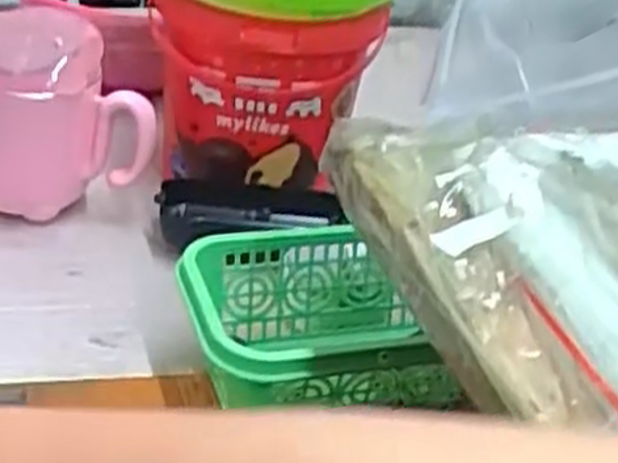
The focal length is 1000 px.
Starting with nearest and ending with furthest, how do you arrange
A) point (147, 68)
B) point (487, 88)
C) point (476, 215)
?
point (476, 215) < point (487, 88) < point (147, 68)

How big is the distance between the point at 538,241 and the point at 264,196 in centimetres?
28.7

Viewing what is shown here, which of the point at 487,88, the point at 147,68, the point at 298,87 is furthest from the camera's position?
the point at 147,68

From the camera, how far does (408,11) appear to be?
0.92m

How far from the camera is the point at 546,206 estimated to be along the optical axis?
0.32 meters

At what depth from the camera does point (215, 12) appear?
50.5 cm

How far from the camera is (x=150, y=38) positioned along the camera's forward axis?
0.65 meters

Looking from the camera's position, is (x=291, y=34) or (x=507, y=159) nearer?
(x=507, y=159)

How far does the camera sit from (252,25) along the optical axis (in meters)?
0.50

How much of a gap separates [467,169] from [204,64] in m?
0.23

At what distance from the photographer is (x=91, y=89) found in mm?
517

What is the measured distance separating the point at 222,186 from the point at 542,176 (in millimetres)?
269

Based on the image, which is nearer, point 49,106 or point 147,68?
point 49,106

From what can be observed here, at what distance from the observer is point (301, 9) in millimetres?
511

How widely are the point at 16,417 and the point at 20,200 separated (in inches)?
16.00

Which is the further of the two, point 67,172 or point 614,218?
point 67,172

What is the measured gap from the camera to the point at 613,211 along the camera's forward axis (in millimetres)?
323

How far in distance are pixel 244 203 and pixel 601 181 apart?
0.26m

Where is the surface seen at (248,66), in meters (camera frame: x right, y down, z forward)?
(-0.031, -0.086, 0.516)

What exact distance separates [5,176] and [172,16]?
132 mm

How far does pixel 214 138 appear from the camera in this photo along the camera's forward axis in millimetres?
551

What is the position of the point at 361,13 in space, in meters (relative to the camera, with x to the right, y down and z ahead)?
(0.028, -0.116, 0.529)

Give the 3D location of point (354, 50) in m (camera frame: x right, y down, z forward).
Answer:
(0.025, -0.098, 0.541)
